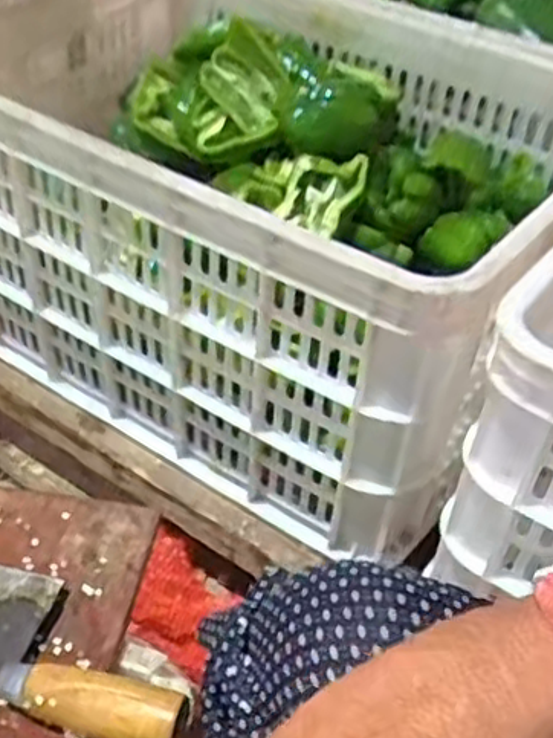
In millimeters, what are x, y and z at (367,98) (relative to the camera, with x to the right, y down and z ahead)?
(76, -228, 819)

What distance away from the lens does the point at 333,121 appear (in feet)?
2.71

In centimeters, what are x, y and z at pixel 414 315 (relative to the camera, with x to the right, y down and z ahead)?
(8.4, -3.2, 57.7)

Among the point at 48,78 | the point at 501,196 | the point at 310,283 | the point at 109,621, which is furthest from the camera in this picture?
the point at 48,78

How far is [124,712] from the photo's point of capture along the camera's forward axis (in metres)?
0.43

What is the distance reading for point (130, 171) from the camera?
662 millimetres

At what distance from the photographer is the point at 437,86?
905 millimetres

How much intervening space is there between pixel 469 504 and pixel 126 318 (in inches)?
12.64

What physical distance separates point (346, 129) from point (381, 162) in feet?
0.21

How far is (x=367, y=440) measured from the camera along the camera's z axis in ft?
2.17

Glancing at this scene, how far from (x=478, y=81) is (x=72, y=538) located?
573mm

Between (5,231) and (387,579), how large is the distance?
0.56m

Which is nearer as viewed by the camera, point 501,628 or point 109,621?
point 501,628

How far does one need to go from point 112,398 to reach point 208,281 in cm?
21.2

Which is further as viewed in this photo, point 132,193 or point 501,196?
point 501,196

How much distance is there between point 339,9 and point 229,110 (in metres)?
0.16

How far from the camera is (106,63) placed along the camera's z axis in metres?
0.99

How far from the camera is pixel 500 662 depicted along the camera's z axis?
284 mm

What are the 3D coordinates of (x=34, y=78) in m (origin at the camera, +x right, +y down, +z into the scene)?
(-0.248, -0.293, 0.954)

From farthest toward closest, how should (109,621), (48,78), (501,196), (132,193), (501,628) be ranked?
(48,78) → (501,196) → (132,193) → (109,621) → (501,628)

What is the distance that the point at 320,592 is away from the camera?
38.0cm

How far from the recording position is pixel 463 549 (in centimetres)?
64.5

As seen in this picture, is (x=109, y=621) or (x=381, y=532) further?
(x=381, y=532)
